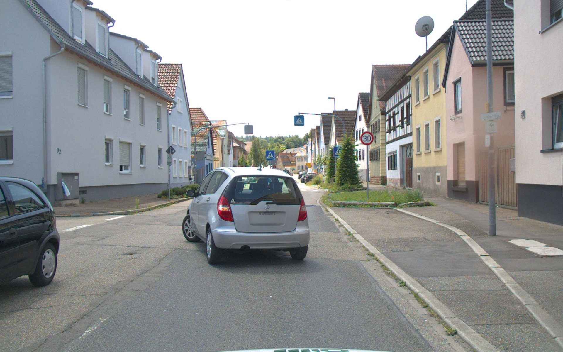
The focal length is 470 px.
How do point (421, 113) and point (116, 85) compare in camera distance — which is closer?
point (116, 85)

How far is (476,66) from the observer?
728 inches

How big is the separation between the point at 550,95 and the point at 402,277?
7.33m

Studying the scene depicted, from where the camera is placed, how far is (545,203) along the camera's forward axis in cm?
1174

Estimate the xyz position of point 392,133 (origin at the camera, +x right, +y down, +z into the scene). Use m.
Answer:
(8.35, -3.00, 37.20)

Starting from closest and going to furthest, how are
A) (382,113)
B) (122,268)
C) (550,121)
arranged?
(122,268)
(550,121)
(382,113)

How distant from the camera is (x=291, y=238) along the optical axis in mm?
7787

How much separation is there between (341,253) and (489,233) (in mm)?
3540

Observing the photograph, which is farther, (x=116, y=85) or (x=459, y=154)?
(x=116, y=85)

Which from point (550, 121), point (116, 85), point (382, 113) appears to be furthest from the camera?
point (382, 113)

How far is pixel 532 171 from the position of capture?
1237 cm

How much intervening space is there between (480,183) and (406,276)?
12742mm

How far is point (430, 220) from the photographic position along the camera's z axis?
13.8 m

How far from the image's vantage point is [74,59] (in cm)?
2141

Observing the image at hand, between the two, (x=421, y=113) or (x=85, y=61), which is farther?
(x=421, y=113)

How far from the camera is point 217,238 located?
7.58 m

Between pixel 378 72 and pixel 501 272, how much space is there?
4205cm

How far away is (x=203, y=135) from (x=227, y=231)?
1775 inches

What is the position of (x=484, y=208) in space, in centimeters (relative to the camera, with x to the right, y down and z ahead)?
(657, 112, 1567)

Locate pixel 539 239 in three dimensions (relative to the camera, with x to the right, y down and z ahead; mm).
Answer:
(4881, 1212, 9117)

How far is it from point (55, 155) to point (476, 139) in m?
17.1

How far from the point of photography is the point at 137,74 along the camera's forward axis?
30.0 metres

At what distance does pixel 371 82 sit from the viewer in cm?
4873
